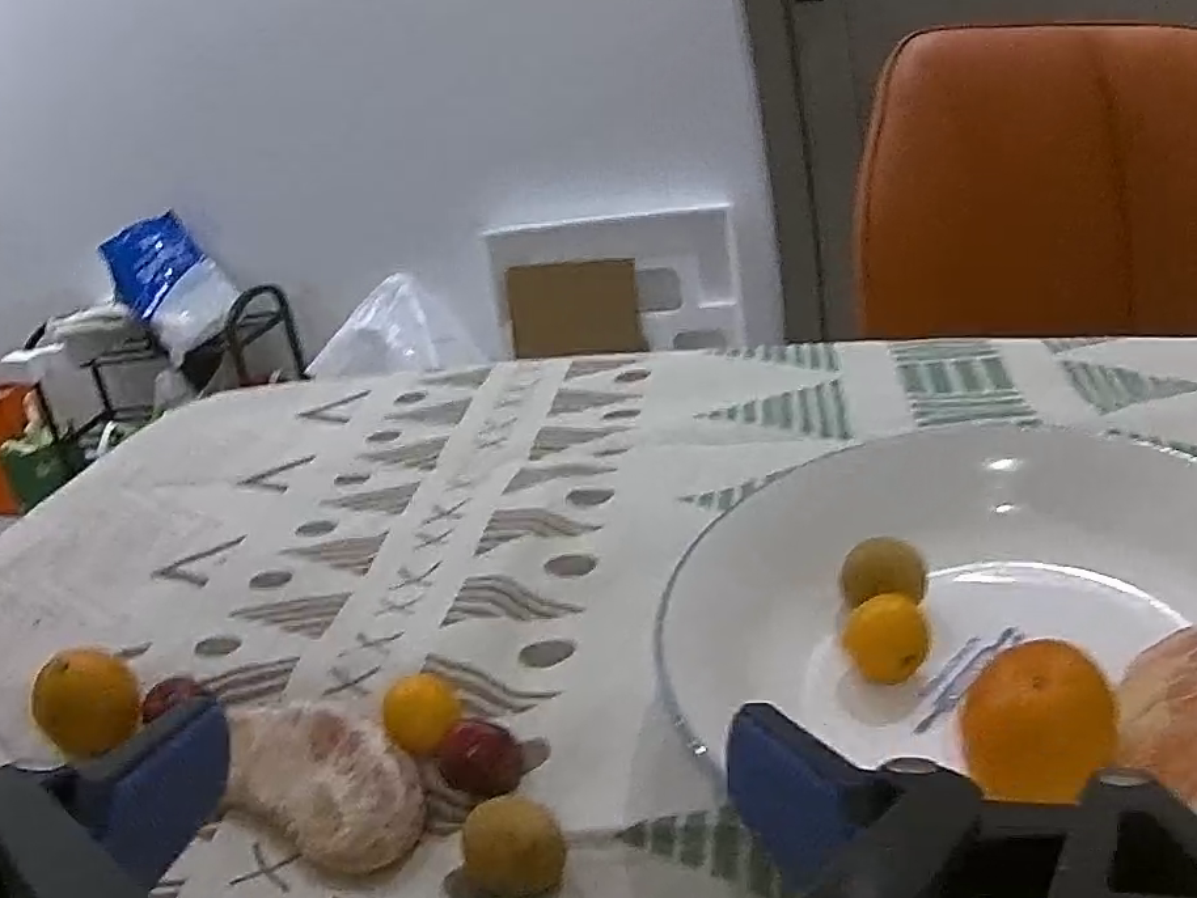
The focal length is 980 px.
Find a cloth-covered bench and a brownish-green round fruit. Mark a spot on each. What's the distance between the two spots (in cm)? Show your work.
Cloth-covered bench: at (393, 453), depth: about 49.1 cm
Brownish-green round fruit: at (514, 847), depth: about 22.6 cm
Gap in the image plane: about 11.4 cm
Depth gap = 49.1 - 22.6 = 26.5 cm
Distance = sqrt(gap in the image plane^2 + depth gap^2) = sqrt(11.4^2 + 26.5^2) = 28.8 cm
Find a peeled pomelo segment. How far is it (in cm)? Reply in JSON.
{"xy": [337, 787], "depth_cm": 26.2}
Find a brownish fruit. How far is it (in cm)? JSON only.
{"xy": [882, 570], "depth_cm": 27.9}
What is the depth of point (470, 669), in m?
0.311
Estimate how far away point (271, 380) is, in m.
2.055
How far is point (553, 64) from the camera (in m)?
1.622
